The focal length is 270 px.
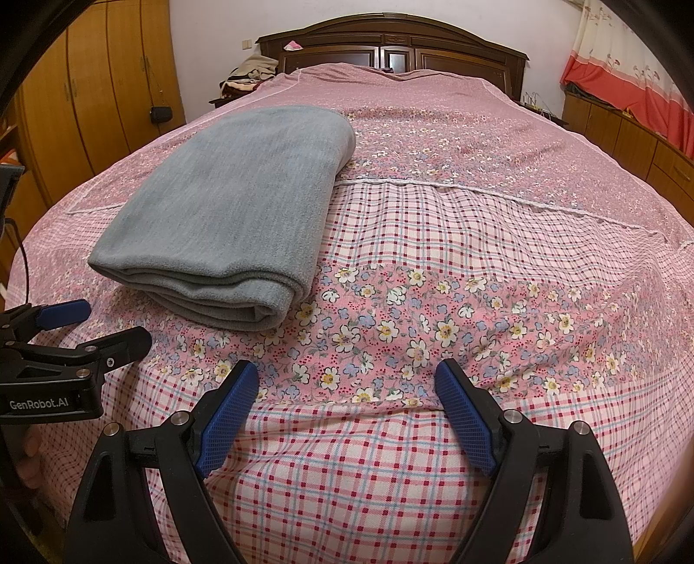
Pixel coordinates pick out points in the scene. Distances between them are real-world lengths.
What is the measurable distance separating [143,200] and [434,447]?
7.69 inches

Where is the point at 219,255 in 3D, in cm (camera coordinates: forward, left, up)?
(9.5, 5.0, 1.4)

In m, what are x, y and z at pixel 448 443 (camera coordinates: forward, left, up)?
(0.080, -0.037, -0.055)

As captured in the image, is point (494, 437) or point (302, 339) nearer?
point (494, 437)

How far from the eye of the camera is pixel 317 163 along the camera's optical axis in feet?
0.412

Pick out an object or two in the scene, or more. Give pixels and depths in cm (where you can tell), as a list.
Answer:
- bedspread (478, 260): 12.3 cm
- pants (235, 212): 10.8 cm
- low wooden cabinet (629, 139)
- dark wooden headboard (391, 47)

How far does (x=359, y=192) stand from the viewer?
6.69 inches

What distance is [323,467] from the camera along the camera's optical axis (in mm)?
76

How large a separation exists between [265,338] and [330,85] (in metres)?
1.410

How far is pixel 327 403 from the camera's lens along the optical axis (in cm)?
9.7

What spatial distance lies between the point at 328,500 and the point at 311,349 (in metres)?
0.061

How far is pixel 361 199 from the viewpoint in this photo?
166mm

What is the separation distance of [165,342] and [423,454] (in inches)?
5.09

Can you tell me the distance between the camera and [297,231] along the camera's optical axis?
101mm

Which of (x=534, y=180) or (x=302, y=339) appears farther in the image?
(x=534, y=180)

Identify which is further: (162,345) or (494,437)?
(162,345)

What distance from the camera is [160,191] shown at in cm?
12.5

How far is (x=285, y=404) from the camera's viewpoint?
0.320ft
